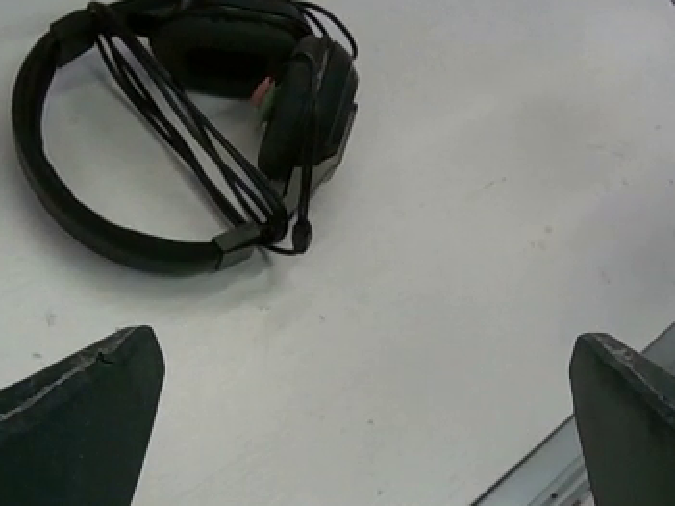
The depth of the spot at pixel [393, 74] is 54.5 cm.
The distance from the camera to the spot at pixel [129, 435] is 13.9 cm.
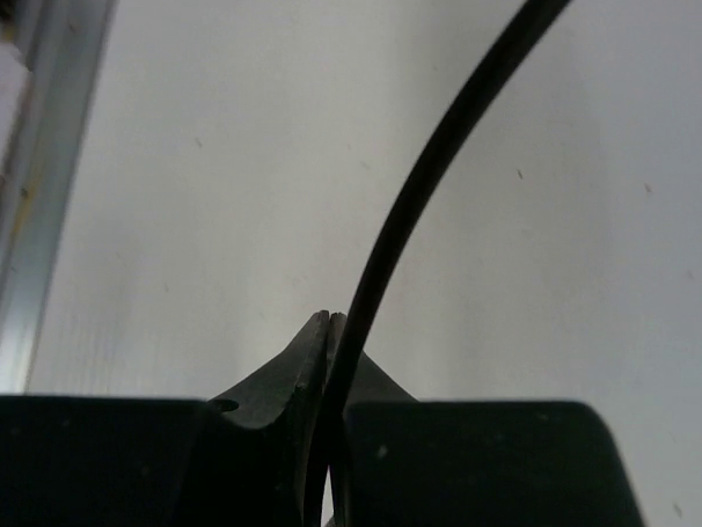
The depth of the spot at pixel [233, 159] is 33.1 cm.
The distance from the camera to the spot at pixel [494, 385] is 35.0 cm.
